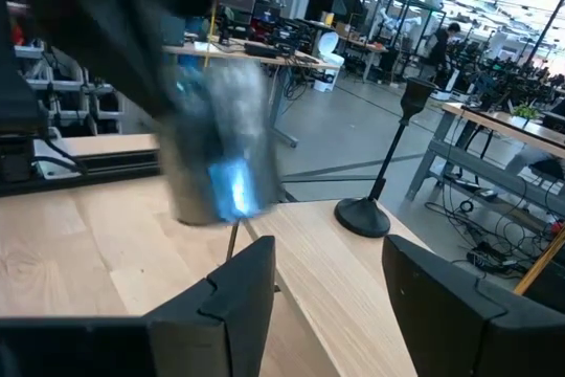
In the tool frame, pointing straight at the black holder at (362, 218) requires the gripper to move down.
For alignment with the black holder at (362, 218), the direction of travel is right.
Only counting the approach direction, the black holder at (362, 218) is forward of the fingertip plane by 10 inches.
